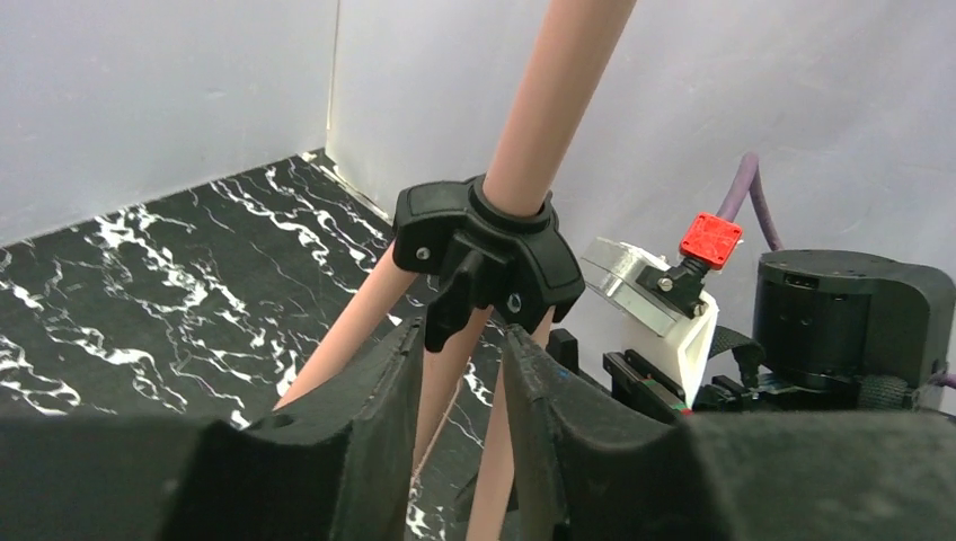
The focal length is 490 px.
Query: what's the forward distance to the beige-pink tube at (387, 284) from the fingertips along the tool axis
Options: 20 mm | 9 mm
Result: 20 mm
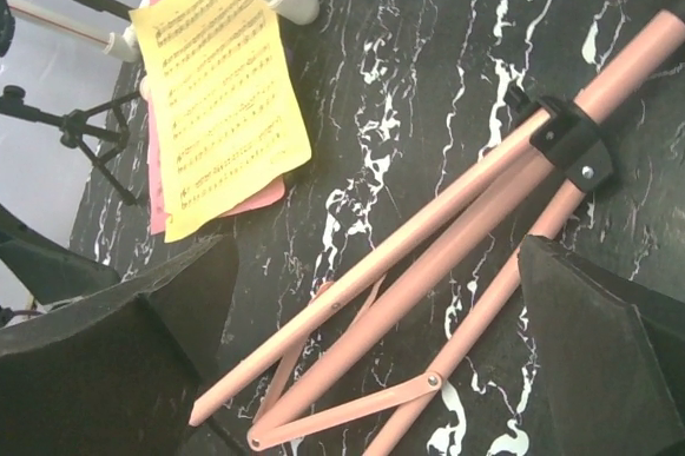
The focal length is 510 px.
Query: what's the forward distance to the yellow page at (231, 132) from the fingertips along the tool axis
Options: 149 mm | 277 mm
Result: 277 mm
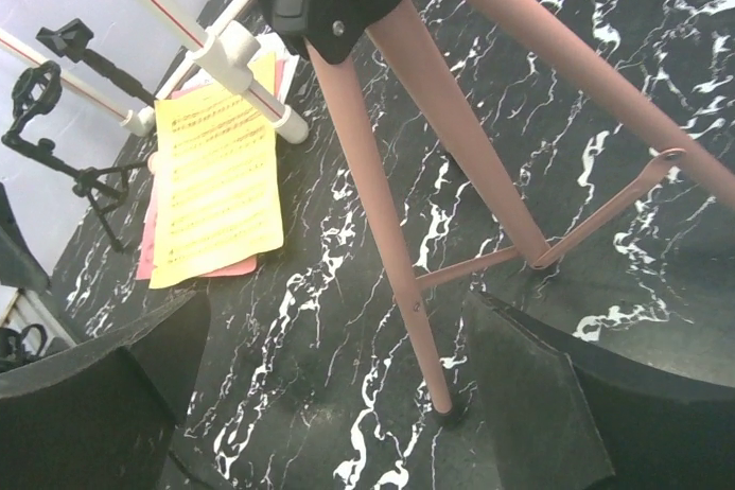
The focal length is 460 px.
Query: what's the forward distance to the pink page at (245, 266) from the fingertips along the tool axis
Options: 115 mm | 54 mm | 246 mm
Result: 246 mm
